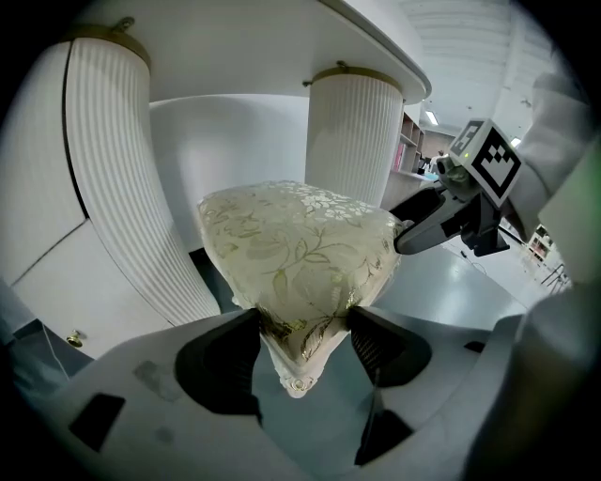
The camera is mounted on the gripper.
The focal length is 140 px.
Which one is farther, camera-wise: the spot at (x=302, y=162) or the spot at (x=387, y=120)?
The spot at (x=302, y=162).
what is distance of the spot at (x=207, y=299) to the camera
13.2 in.
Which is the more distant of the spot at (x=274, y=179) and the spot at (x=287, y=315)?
The spot at (x=274, y=179).
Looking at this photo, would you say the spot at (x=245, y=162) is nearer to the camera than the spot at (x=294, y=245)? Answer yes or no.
No.
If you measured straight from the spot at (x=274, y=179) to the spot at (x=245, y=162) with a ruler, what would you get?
6.7 in.
